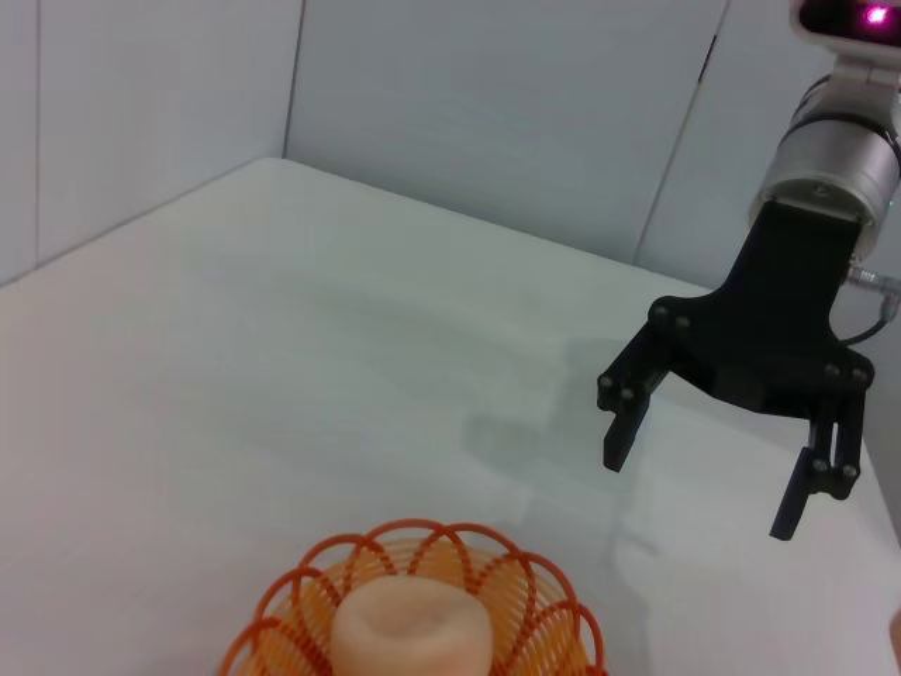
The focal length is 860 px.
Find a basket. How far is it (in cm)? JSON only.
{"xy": [282, 609], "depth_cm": 32.3}
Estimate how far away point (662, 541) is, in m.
0.487
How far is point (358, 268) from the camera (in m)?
0.705
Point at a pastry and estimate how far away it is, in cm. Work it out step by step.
Position in the image: (407, 633)
Opposite edges: (332, 625), (490, 625)
Size in the image = 490 - 332 = 158 px
Physical size ~ 6.1 cm
Distance from the camera = focal length * physical size / size in the image = 860 * 6.1 / 158 = 33.2 cm
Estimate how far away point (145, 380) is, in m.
0.501
